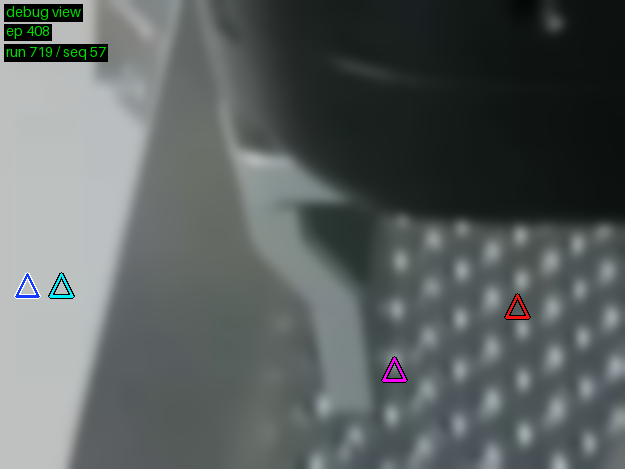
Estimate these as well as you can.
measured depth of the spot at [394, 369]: 0.382 metres
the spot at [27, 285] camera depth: 0.394 metres
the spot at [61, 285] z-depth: 0.396 metres
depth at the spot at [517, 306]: 0.405 metres
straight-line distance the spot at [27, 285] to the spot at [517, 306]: 0.147 metres
